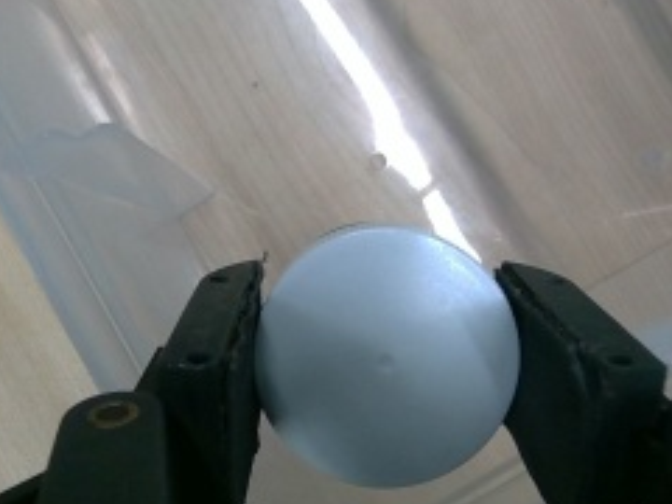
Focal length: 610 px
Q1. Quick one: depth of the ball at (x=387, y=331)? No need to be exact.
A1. Looks like 9 centimeters.

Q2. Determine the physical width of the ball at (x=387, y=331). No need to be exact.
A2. My estimate is 4 centimeters.

